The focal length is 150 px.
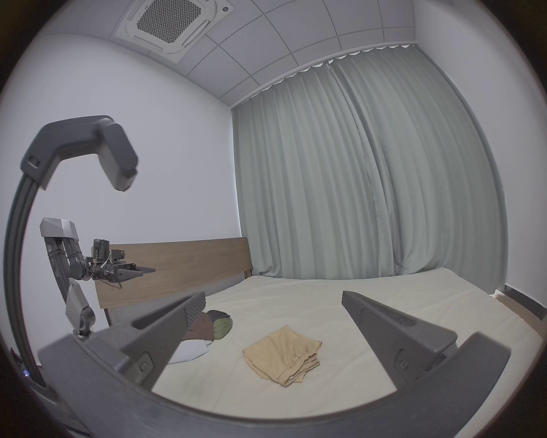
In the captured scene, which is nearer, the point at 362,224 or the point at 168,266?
the point at 168,266

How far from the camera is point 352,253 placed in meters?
1.205

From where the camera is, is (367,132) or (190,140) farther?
(190,140)

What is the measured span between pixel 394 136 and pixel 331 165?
0.649 metres

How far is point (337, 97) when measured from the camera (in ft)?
3.972

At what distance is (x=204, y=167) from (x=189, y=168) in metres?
0.187

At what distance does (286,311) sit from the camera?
2.641 feet

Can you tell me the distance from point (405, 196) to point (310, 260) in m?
1.024

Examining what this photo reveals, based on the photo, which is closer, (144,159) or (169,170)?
(144,159)

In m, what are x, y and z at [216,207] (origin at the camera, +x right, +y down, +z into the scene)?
(-0.608, -0.130, 1.551)

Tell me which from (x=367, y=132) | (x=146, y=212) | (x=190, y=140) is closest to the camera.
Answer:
(x=146, y=212)

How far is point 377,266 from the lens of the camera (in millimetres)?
1083

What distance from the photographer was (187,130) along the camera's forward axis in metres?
1.319

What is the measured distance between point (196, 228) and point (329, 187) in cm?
130.1

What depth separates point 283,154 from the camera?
5.059ft

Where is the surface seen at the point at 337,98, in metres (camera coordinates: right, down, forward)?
(0.684, -1.276, 1.206)

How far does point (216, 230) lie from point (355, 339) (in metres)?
1.445

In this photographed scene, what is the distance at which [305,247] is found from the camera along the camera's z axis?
1426 mm

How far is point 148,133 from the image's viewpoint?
95.2 cm

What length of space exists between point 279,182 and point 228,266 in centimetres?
103.2

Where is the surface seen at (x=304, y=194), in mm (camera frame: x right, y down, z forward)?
(321, -249, 1461)

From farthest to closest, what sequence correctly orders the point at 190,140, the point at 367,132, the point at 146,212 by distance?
the point at 190,140
the point at 367,132
the point at 146,212

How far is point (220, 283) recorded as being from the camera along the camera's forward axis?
133.8 cm
